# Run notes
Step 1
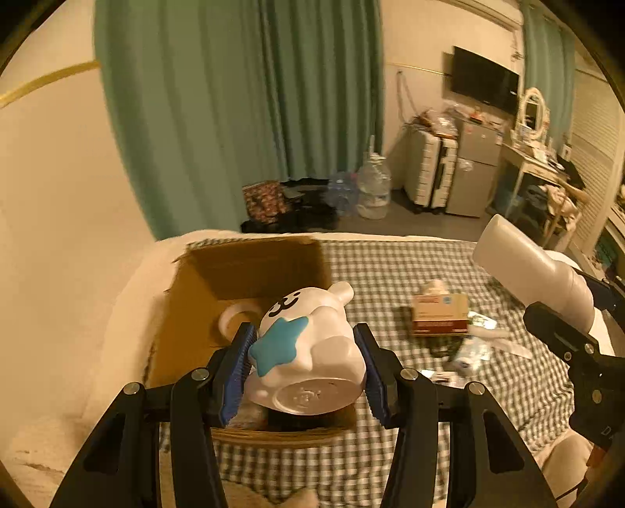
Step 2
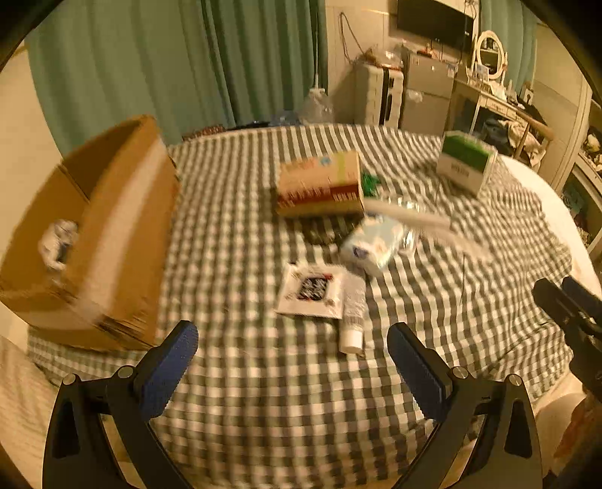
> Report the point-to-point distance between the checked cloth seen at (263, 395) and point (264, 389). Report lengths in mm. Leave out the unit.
6
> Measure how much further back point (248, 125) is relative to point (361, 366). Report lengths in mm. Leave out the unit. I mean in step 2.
1713
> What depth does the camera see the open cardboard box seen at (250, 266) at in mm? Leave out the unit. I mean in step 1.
407
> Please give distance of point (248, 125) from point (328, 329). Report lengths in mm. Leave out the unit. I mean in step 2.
2169
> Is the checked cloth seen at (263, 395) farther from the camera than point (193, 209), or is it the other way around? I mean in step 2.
point (193, 209)
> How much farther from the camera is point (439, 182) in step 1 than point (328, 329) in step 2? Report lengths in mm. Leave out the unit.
1331
